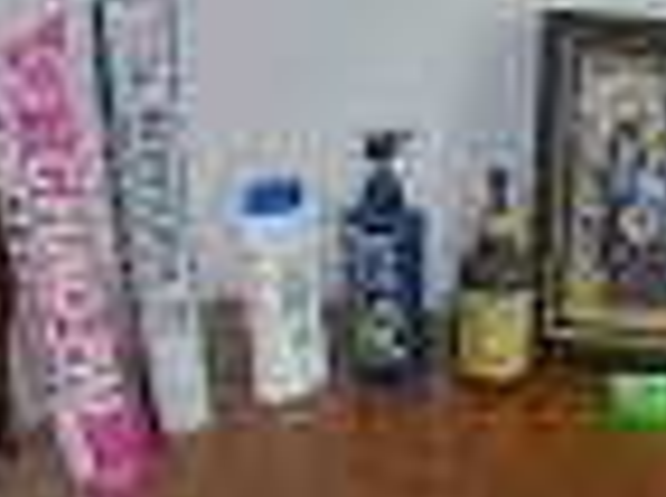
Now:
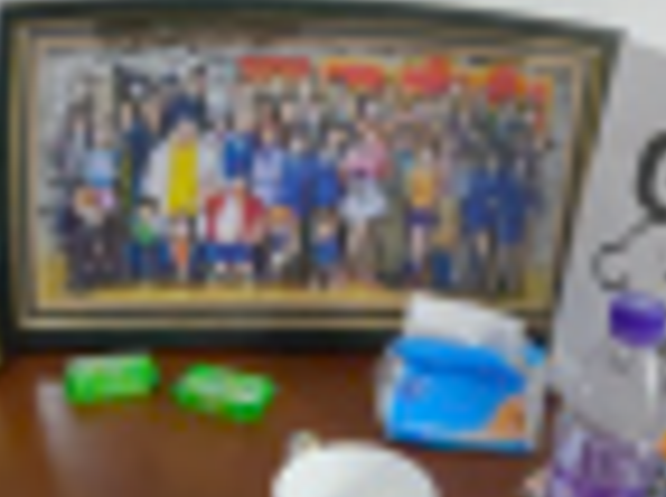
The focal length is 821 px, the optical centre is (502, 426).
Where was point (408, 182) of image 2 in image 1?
out of view
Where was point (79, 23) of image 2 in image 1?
[626, 43]
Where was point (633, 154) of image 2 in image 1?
out of view
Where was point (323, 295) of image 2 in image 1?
out of view
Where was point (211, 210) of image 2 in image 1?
out of view
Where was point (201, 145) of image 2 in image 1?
out of view
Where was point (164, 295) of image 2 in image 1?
out of view
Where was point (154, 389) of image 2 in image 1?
out of view
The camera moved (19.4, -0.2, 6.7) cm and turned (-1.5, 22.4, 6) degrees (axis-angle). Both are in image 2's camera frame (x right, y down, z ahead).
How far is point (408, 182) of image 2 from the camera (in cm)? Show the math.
Match in image 1: out of view, so can't triangulate
Depth by eye ≈ 76.6 cm
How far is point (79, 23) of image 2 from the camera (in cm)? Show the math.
Match in image 1: (626, 43)
Lens distortion: too large to triangulate
Depth by eye ≈ 60.1 cm
